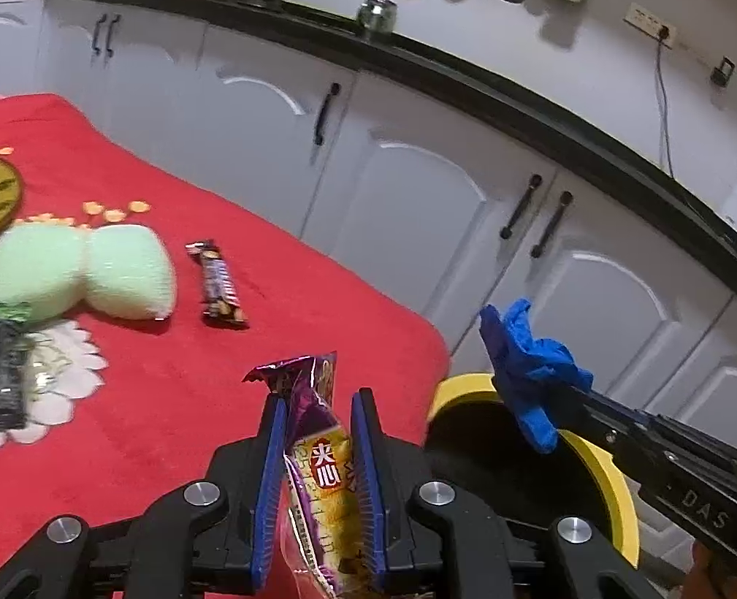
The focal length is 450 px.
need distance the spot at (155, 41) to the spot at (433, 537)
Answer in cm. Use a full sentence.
Taking depth into account, the spot at (155, 41) and the spot at (433, 537) are 119.0 centimetres apart.
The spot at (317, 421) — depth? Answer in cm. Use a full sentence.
Relative to the camera, the spot at (317, 421) sits at a depth of 11.7 centimetres.
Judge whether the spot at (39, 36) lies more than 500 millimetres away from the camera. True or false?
true
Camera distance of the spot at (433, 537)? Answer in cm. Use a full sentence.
Looking through the camera, the spot at (433, 537) is about 7.2 centimetres away.
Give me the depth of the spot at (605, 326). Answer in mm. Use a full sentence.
From the viewpoint of this photo, the spot at (605, 326) is 733 millimetres away.
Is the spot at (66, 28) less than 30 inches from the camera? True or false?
false
